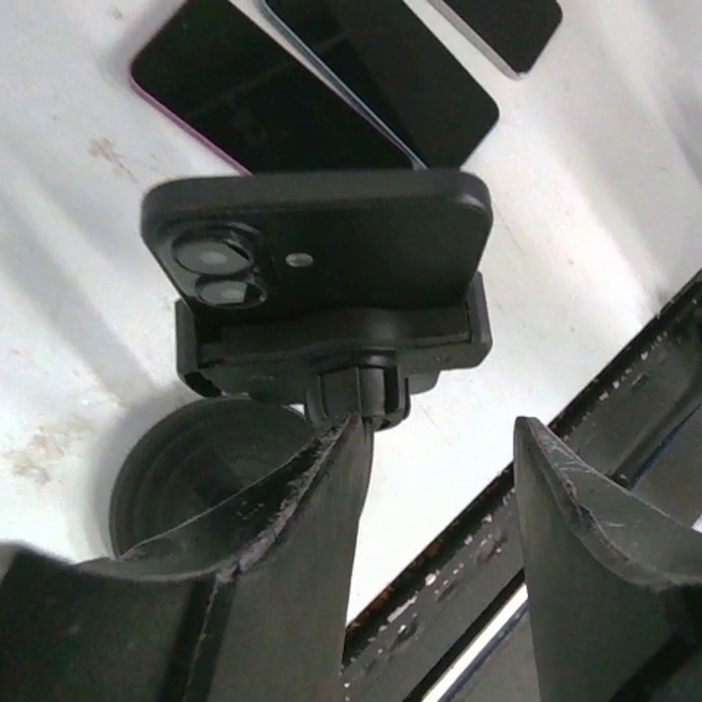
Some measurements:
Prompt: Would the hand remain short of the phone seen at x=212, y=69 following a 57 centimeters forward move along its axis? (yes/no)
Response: no

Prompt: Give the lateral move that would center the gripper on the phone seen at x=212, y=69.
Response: Around 116 millimeters to the left.

